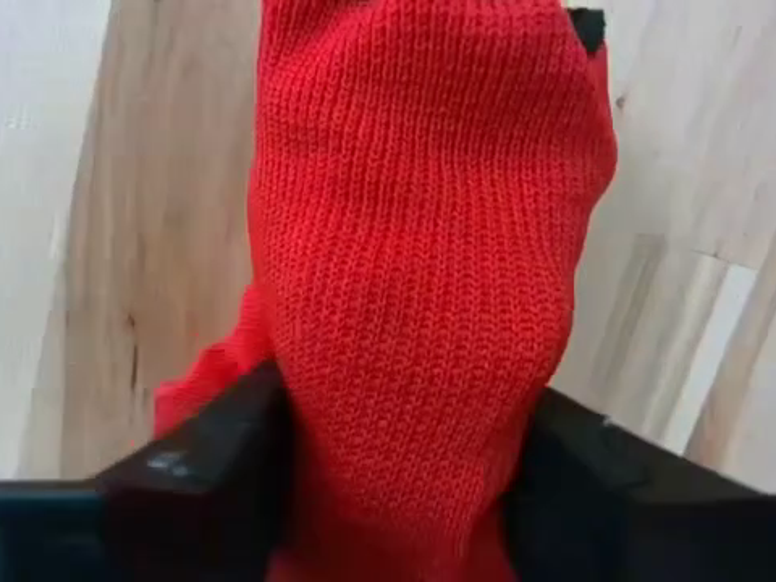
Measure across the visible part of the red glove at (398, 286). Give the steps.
True size ≈ 4.4 cm
Edge pixels: (251, 250), (570, 329)
Apparent size = sqrt((570 - 251)^2 + (329 - 250)^2) = 329 px
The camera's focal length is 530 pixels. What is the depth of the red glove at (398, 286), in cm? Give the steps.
Depth = focal length * true size / apparent size = 530 * 4.4 / 329 = 7.1 cm
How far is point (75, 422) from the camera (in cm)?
12.2
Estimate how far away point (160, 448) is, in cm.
6.7
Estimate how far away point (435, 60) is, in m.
0.062
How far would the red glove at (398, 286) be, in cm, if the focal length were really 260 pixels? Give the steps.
Depth = focal length * true size / apparent size = 260 * 4.4 / 329 = 3.5 cm
